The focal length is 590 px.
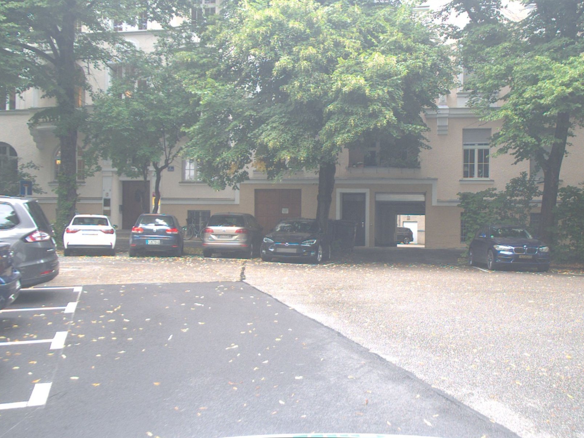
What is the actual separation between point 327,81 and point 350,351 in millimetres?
12083

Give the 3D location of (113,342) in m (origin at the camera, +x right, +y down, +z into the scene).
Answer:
(-2.11, 1.39, 7.05)

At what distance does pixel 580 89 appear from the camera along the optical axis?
1501 centimetres

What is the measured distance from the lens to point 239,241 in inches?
800

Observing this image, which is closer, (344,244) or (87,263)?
(87,263)

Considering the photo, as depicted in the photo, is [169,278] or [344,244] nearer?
[169,278]

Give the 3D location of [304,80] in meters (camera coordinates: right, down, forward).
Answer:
(0.37, -3.79, 16.90)

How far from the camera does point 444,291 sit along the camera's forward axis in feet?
37.6

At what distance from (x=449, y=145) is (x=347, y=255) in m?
8.62

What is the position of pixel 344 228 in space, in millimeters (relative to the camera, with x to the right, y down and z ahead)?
(2196, 382, 24879)

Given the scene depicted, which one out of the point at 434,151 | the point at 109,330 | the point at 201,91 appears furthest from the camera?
the point at 434,151

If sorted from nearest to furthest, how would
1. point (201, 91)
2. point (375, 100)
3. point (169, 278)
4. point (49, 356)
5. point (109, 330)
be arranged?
point (49, 356) → point (109, 330) → point (169, 278) → point (375, 100) → point (201, 91)

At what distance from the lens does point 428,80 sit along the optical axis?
18.0 meters

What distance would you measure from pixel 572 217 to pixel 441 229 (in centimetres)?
738

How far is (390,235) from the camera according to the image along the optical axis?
133ft

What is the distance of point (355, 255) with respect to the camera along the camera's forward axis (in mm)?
23985

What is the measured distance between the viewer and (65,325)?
26.3ft

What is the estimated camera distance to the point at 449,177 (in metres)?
28.4

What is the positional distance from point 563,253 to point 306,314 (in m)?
16.0

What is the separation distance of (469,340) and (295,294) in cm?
442

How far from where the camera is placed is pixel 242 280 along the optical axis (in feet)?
43.5

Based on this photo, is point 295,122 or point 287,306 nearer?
point 287,306

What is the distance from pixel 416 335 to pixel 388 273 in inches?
324
